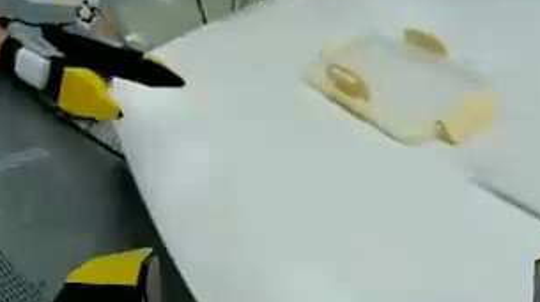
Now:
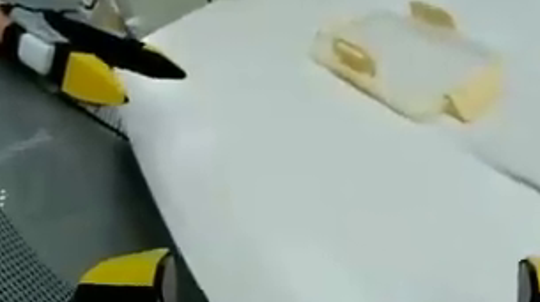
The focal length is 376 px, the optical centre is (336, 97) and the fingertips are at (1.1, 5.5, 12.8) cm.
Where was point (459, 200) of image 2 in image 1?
[451, 220]
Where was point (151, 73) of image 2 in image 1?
[150, 82]
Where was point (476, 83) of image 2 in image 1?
[468, 108]
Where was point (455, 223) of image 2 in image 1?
[448, 242]
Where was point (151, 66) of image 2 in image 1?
[150, 75]
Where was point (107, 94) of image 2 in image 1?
[101, 108]
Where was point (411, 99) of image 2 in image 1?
[402, 123]
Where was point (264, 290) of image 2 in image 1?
out of view
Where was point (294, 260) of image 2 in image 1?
[291, 279]
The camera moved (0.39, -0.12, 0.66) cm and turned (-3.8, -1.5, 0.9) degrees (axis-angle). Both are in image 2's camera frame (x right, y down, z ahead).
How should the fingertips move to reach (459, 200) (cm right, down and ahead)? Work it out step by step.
Same point in image 1: (451, 220)
Lens distortion: too large to triangulate
Depth by eye ≈ 20.7 cm
Right of the camera ≈ 7.2 cm
Down from the camera ≈ 6.1 cm
Offset = (right, down, depth) − fingertips = (7.2, 6.1, 20.7) − (1.1, 5.5, 12.8) = (6.1, 0.6, 7.9) cm
If I closed now, would that point be between the fingertips? no
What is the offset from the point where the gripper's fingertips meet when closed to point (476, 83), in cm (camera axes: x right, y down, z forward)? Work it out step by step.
Same point in image 1: (468, 108)
Lens distortion: small
With the camera's turn undone = (468, 108) rotated by (3.8, 1.5, -0.9) degrees = (479, 81)
Parallax in x = 479 − 476 = 3 px, too small to triangulate
Depth by eye ≈ 28.4 cm
Right of the camera ≈ 11.2 cm
Down from the camera ≈ -1.1 cm
Offset = (right, down, depth) − fingertips = (11.2, -1.1, 28.4) − (1.1, 5.5, 12.8) = (10.1, -6.6, 15.6) cm
If I closed now, would that point be between the fingertips? no
